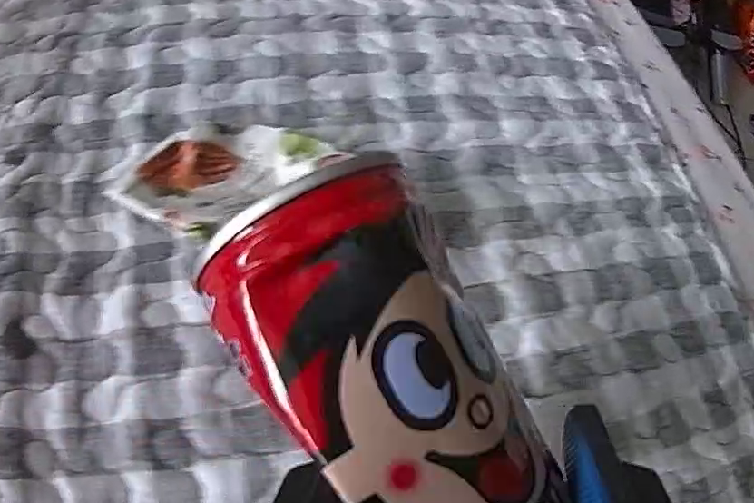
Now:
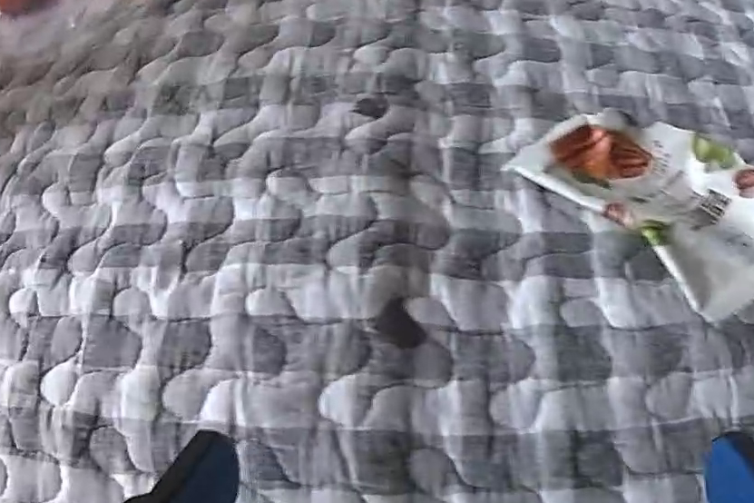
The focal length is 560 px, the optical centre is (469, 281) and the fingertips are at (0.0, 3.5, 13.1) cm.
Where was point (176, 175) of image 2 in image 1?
out of view
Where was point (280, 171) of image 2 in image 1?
out of view
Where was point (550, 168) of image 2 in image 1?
[131, 188]
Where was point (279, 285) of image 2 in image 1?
out of view
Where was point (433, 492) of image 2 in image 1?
[43, 477]
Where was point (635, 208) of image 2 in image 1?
[193, 212]
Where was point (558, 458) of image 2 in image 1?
[135, 444]
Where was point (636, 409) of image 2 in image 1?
[204, 397]
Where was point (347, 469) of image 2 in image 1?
out of view
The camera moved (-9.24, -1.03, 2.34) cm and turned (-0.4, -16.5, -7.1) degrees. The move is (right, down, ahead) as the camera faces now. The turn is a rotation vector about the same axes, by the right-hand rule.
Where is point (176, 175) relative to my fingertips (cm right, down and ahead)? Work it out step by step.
In image 1: out of view, so can't triangulate
Depth by eye ≈ 18.0 cm
Right of the camera ≈ -10.6 cm
Down from the camera ≈ -3.8 cm
Offset = (right, down, depth) − fingertips = (-10.6, -3.8, 18.0) − (0.0, 3.5, 13.1) = (-10.6, -7.3, 4.9) cm
Between the fingers? no
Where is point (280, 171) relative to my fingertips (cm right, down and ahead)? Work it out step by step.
In image 1: out of view, so can't triangulate
Depth by eye ≈ 18.4 cm
Right of the camera ≈ -6.5 cm
Down from the camera ≈ -3.8 cm
Offset = (right, down, depth) − fingertips = (-6.5, -3.8, 18.4) − (0.0, 3.5, 13.1) = (-6.5, -7.3, 5.3) cm
Between the fingers? no
